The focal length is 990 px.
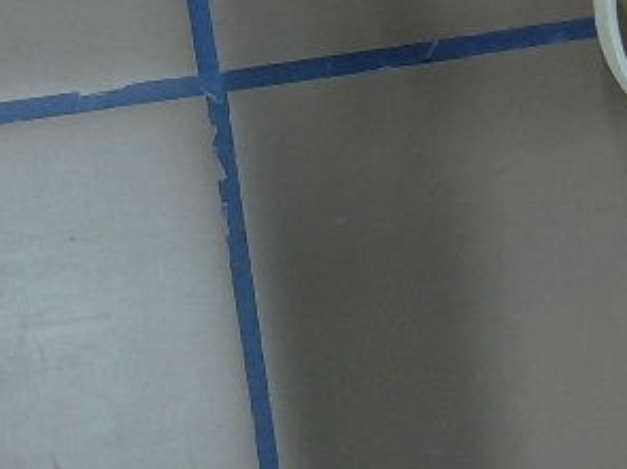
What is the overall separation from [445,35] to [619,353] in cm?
18.2

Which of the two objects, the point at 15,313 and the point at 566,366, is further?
the point at 566,366

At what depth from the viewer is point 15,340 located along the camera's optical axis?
47.5cm

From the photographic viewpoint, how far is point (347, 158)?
1.552 feet

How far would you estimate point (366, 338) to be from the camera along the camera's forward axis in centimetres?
49.2

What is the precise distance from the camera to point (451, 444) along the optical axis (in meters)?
0.51

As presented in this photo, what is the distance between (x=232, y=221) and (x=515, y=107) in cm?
14.5

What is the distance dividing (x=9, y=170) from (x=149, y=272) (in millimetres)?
83

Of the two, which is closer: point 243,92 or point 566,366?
point 243,92

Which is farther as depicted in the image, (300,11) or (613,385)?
(613,385)

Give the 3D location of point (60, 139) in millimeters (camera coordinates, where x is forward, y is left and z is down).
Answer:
(458, 120, -45)

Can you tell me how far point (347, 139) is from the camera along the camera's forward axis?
0.47 metres

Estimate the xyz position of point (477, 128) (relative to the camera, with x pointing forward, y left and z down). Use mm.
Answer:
(476, -78, -51)

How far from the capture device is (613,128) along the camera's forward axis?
1.585 feet

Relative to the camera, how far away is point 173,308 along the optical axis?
1.573ft

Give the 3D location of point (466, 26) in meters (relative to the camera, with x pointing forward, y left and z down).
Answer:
(0.466, -0.071, -0.098)

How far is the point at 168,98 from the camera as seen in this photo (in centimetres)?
45.9

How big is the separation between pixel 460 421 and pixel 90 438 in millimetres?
185

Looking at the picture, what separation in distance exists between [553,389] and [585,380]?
0.02 m

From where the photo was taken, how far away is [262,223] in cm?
47.6

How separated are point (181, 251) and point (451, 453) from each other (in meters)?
0.17
